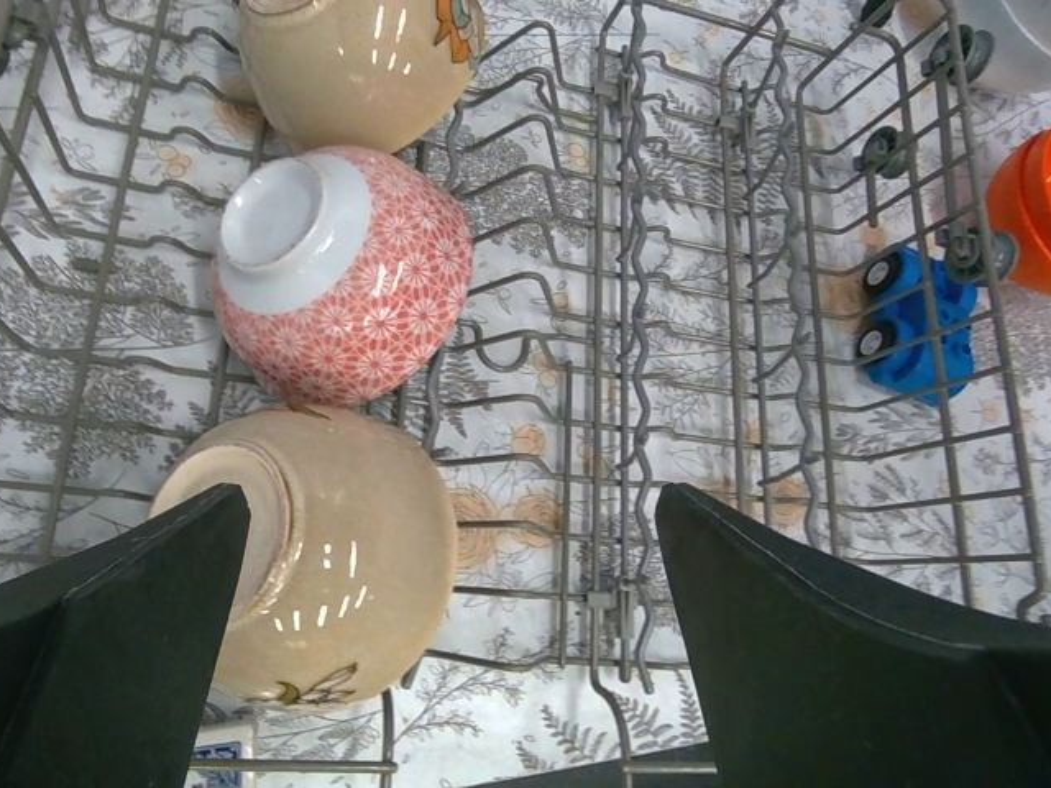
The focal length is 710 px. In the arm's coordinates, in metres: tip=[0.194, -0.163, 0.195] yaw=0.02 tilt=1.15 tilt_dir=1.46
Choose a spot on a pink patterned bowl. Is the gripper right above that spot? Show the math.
Pink patterned bowl: pixel (344, 247)
Going straight down, the gripper lands at: (380, 523)
Error right in the picture ≈ -0.016 m
Error up in the picture ≈ 0.098 m
Picture right, in the arm's axes = (cos(yaw), sin(yaw)) = (cos(0.02), sin(0.02)) = (1.000, 0.020)
Picture up, in the arm's axes = (-sin(yaw), cos(yaw)) = (-0.020, 1.000)
Move = error right × picture right + error up × picture up = -0.016 × (1.000, 0.020) + 0.098 × (-0.020, 1.000) = (-0.018, 0.098) m
Target = tip + move = (0.194, -0.163) + (-0.018, 0.098) = (0.176, -0.065) m
Length of the move = √((-0.018)² + 0.098²) = 0.100 m
Lined up (within 0.02 m)? 0.100 ≥ 0.02, so no
